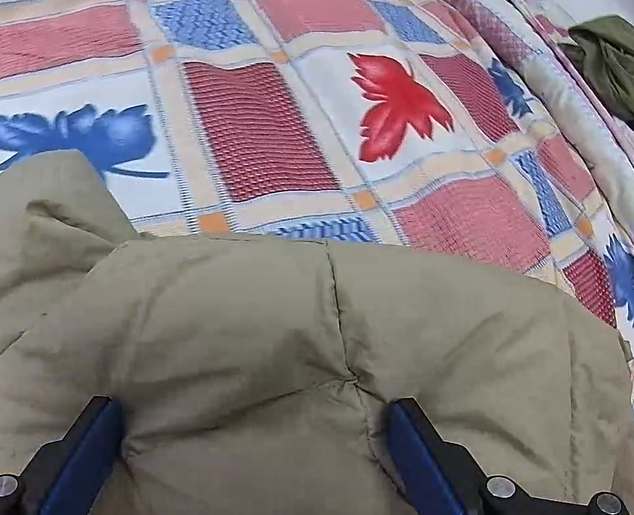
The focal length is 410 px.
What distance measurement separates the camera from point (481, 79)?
45.7cm

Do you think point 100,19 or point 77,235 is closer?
point 77,235

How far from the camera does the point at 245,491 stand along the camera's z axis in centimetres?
9.7

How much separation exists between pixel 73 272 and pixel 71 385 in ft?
0.131

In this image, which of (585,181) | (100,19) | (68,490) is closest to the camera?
(68,490)

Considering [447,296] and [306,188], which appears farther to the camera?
[306,188]

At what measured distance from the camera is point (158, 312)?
10.8 cm

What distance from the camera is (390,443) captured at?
0.109 meters

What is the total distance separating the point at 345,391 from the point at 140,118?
26.4 cm

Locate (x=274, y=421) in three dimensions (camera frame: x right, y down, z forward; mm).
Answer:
(-11, 47, 111)

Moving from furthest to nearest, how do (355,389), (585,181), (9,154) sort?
(585,181) → (9,154) → (355,389)

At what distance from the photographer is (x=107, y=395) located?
101 millimetres

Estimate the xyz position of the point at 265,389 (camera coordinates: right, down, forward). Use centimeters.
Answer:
(-1.4, 3.7, 11.2)

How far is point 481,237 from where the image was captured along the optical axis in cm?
31.6

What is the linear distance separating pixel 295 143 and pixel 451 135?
156 mm

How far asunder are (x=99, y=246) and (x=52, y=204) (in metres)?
0.024

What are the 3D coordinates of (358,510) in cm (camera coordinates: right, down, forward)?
(1.4, 7.0, 9.9)

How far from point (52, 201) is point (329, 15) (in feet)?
1.347

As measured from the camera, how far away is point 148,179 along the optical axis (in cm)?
25.7

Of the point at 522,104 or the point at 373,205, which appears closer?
the point at 373,205

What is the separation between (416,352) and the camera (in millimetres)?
126

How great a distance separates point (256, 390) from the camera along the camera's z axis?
111mm

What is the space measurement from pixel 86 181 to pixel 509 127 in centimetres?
43.1
